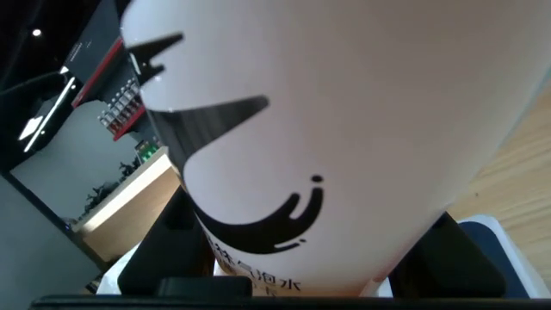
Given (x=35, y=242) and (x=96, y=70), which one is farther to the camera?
(x=96, y=70)

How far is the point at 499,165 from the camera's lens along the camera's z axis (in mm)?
243

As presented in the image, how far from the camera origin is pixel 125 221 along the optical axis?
0.58 meters

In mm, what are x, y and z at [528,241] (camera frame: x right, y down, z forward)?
(169, 58, 190)

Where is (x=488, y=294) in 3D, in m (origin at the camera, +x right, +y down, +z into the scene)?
(0.048, 0.031, 0.064)

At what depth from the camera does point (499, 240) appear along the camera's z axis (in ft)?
0.46

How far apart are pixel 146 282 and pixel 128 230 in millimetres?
606

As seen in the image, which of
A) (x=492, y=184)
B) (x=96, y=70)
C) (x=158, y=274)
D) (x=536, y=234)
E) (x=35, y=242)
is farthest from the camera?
(x=96, y=70)

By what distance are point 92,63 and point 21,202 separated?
2071 millimetres

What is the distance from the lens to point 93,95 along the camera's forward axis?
7.239 ft

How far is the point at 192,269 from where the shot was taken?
0.07 metres

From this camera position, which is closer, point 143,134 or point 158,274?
point 158,274

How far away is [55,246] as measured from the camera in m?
0.48

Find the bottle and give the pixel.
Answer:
(345, 129)

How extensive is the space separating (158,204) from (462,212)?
50.8cm

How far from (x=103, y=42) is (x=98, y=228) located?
1986 mm

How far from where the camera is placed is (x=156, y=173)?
1.296ft

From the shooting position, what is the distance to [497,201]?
222mm
